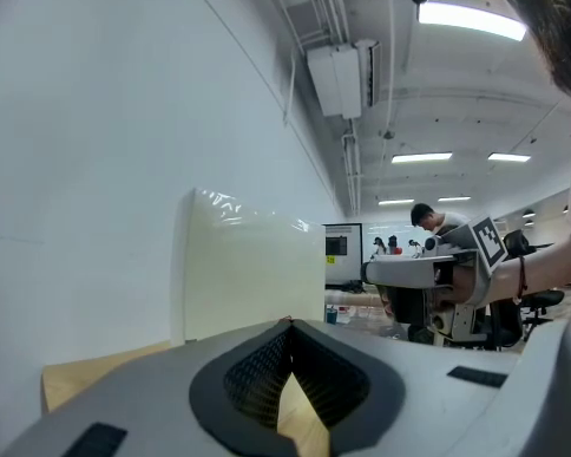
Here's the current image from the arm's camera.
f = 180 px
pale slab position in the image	(253, 279)
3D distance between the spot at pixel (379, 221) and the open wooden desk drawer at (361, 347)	open wooden desk drawer not visible
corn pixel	not found
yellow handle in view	no
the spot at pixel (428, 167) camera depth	339 cm
